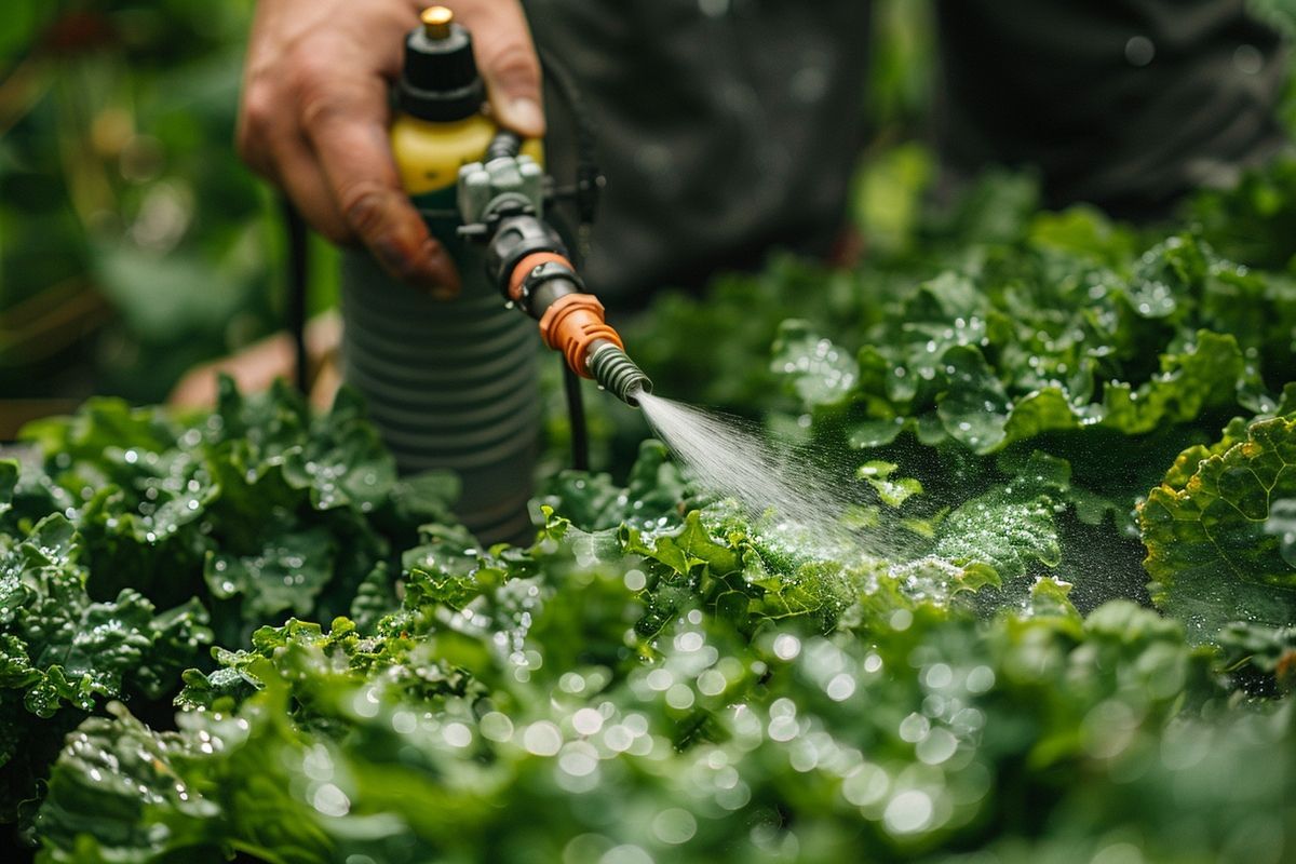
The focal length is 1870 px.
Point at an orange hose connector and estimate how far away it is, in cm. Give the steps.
Pixel: (577, 329)
Edge pixels: (563, 297), (592, 376)
Size in the image = √((592 − 563)² + (376 − 297)²) = 84 px
True size ≈ 3.4 cm
Distance = focal length × true size ÷ size in the image = 1870 × 3.4 ÷ 84 = 75.7 cm
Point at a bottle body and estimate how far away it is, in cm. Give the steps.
Pixel: (447, 349)
Edge pixels: (404, 119), (482, 539)
Size in the image = √((482 − 404)² + (539 − 119)²) = 427 px
True size ≈ 21.0 cm
Distance = focal length × true size ÷ size in the image = 1870 × 21.0 ÷ 427 = 92.0 cm
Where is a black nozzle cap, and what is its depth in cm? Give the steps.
Pixel: (440, 77)
Edge pixels: (423, 27), (443, 122)
Size in the image = √((443 − 423)² + (122 − 27)²) = 97 px
True size ≈ 4.3 cm
Distance = focal length × true size ÷ size in the image = 1870 × 4.3 ÷ 97 = 82.9 cm
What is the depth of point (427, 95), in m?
0.837
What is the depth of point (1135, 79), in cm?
118.5
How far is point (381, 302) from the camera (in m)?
0.905
